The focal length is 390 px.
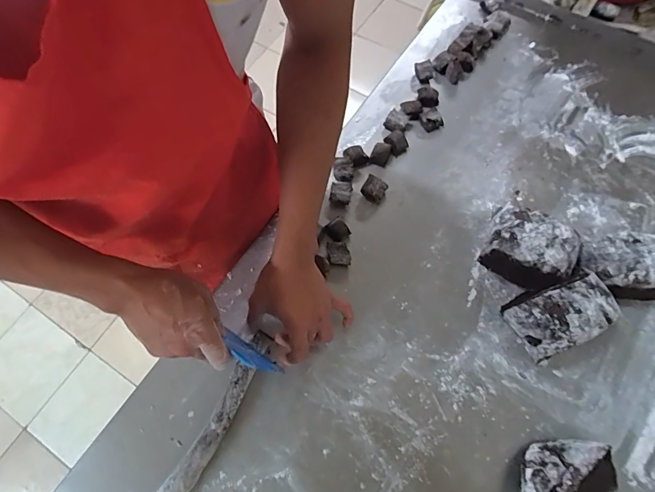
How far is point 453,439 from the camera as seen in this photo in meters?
0.46

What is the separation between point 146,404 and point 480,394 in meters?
0.42

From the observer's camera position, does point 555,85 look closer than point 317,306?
No

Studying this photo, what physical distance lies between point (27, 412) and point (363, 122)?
1350 millimetres

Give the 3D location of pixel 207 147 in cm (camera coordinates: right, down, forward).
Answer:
(-10.8, -8.7, 34.4)

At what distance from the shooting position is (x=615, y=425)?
1.571 feet

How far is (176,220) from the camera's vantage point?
1.349 feet

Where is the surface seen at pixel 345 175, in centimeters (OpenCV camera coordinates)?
(2.5, -10.7, 60.4)

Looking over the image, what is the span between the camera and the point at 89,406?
1.19m

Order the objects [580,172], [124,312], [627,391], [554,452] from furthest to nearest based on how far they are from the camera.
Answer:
[580,172]
[627,391]
[554,452]
[124,312]

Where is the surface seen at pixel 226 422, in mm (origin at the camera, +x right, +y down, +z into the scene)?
(-121, 211, 446)

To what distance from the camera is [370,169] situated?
0.62m

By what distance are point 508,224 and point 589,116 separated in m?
0.29

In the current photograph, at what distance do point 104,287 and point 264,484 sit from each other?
0.29m

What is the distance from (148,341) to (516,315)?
17.01 inches

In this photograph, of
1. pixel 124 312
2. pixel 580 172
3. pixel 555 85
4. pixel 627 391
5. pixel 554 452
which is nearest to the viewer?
pixel 124 312

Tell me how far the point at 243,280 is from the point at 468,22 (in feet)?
2.09

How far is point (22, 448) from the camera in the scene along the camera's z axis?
3.719ft

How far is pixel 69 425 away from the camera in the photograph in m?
1.16

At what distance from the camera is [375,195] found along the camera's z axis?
23.01 inches

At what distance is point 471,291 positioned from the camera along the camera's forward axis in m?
0.54

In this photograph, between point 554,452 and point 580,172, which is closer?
point 554,452

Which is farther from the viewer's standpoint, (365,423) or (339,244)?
(339,244)
